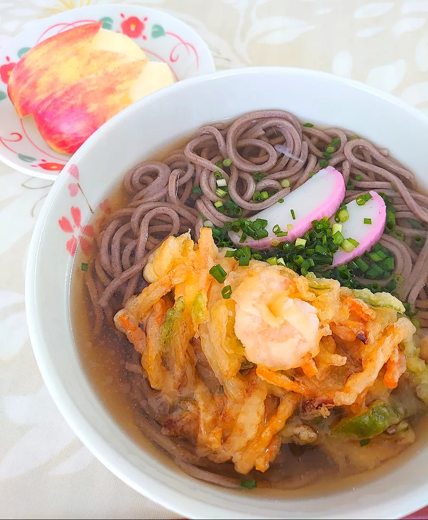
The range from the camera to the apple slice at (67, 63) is 0.290 m.
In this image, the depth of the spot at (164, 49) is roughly 0.324 m.
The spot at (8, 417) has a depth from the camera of 0.238 m.
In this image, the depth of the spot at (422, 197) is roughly 0.249 m.
